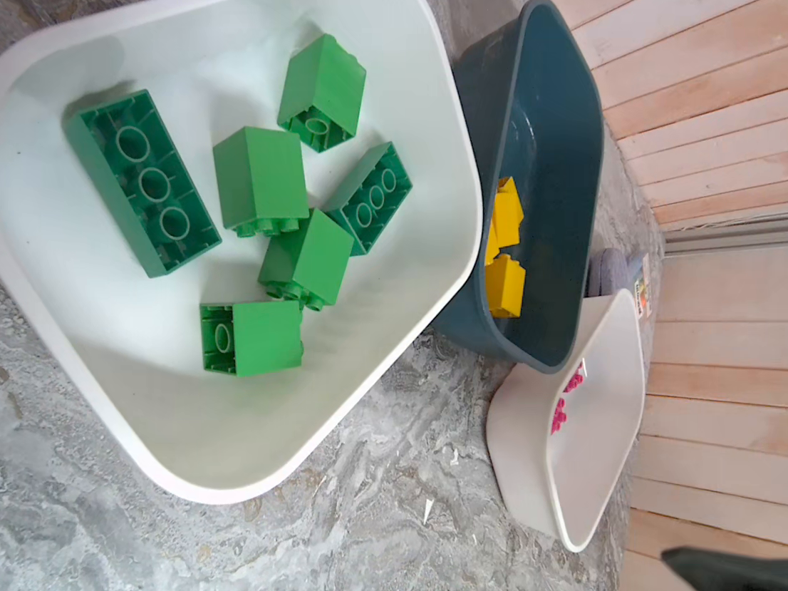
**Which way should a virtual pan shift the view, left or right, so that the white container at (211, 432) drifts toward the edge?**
right

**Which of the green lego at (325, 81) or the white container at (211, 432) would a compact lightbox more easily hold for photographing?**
the green lego

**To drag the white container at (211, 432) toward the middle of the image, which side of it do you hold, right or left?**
right

